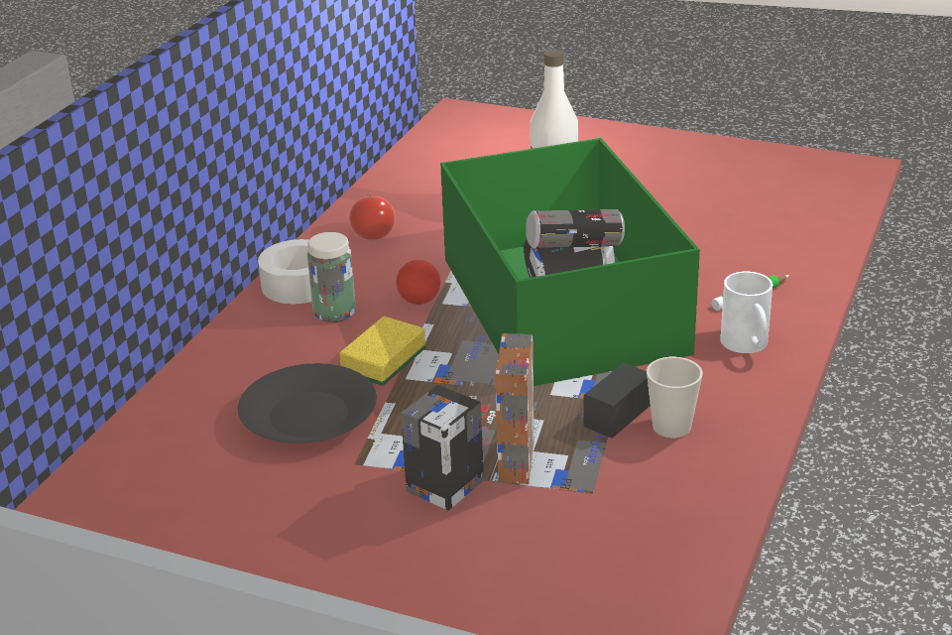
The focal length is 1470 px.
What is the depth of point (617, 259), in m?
2.305
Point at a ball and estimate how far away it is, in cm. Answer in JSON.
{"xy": [417, 282], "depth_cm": 217.1}
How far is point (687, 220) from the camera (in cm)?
241.3
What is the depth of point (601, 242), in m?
2.100
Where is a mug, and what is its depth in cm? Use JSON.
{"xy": [746, 312], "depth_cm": 203.8}
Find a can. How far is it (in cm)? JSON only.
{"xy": [574, 228], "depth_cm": 207.6}
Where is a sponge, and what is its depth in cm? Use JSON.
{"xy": [384, 349], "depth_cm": 204.7}
